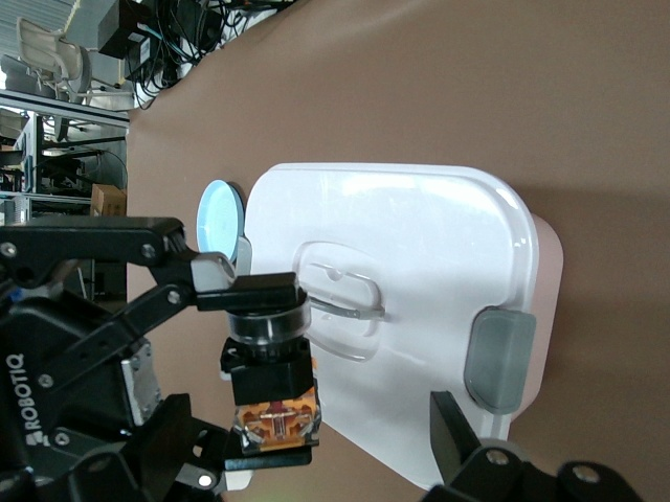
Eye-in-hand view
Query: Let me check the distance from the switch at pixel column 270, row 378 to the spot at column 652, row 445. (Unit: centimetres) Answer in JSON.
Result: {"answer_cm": 33.3}
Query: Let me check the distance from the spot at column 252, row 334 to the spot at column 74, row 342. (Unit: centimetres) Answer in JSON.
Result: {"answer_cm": 6.3}
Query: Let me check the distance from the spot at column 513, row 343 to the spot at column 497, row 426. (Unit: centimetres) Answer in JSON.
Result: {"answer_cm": 5.5}
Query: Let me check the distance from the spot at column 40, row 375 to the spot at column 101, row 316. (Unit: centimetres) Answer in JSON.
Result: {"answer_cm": 2.7}
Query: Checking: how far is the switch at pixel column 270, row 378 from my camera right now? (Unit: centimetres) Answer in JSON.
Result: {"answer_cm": 15.2}
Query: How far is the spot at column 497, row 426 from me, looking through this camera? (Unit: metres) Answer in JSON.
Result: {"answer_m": 0.250}
